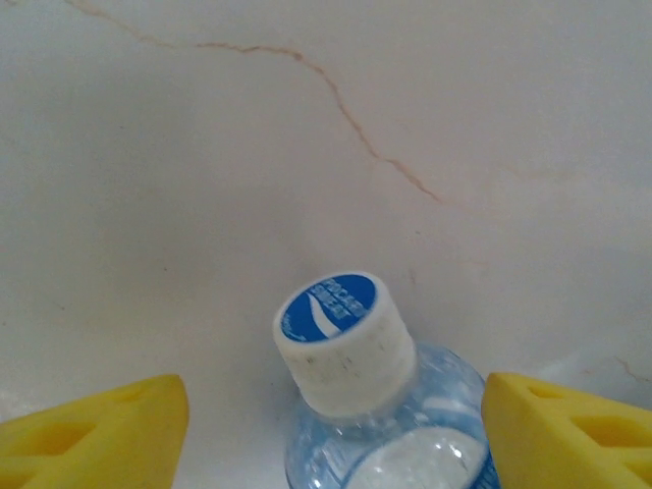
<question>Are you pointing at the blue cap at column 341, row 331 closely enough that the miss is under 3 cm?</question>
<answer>yes</answer>
